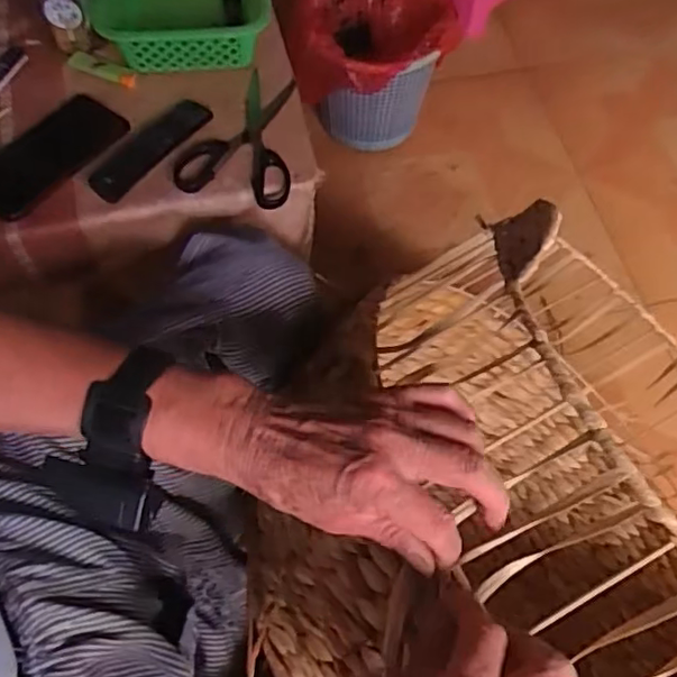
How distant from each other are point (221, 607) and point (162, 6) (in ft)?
2.29

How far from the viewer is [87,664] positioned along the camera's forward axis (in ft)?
1.32

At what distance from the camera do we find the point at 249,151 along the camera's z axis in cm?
69.4

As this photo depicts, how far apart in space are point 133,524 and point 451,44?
3.271 feet

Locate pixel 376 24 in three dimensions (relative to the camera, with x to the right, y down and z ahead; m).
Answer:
(0.068, -0.559, 1.215)

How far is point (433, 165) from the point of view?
1259 millimetres

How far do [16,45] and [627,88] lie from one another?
1.12m

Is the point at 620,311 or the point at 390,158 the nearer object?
the point at 620,311

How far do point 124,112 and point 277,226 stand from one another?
207mm

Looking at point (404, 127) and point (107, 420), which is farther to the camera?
point (404, 127)

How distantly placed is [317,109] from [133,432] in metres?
1.07

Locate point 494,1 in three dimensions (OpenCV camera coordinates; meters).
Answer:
(0.326, -0.702, 1.427)

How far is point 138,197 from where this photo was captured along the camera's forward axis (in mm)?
661

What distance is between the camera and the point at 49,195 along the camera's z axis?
649mm

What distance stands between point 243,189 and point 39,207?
19.4 centimetres

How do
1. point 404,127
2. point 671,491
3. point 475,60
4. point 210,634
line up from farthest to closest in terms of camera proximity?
1. point 475,60
2. point 404,127
3. point 671,491
4. point 210,634

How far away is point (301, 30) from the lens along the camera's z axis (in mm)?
1126

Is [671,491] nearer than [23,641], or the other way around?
[23,641]

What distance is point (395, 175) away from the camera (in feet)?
4.20

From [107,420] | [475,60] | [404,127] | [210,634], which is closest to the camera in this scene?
[107,420]

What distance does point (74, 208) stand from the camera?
0.65m

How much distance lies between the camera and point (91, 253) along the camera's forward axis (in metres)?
0.69

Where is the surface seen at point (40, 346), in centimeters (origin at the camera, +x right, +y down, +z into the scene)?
(-17.0, 0.5, 38.2)
